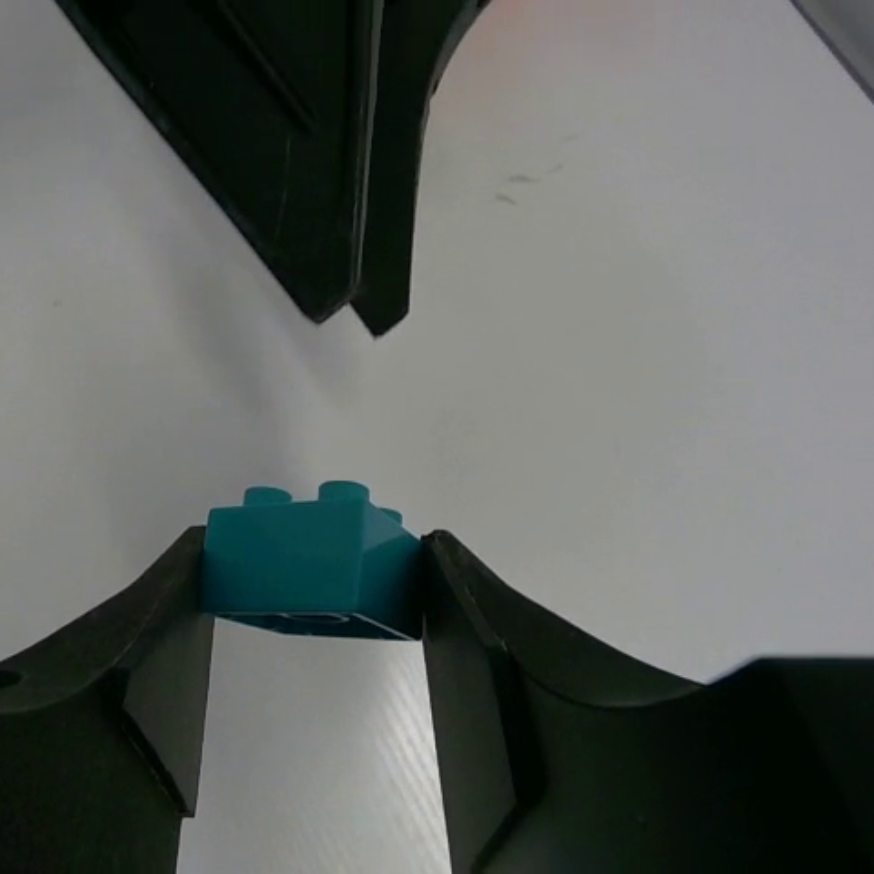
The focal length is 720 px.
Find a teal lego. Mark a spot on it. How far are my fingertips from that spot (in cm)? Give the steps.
Where the fingertips would meet: pixel (318, 550), depth ≈ 14.9 cm
Teal lego: pixel (310, 563), depth ≈ 11.8 cm
Forward = object depth - fingertip depth = 11.8 - 14.9 = -3.1 cm
Right of the fingertips ≈ -0.1 cm
Down from the fingertips ≈ -0.2 cm
Straight-line distance = √(forward² + right² + down²) = √((-3.1)² + (-0.1)² + (-0.2)²) = 3.1 cm
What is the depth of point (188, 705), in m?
0.112
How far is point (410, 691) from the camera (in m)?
0.341
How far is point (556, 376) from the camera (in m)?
0.382
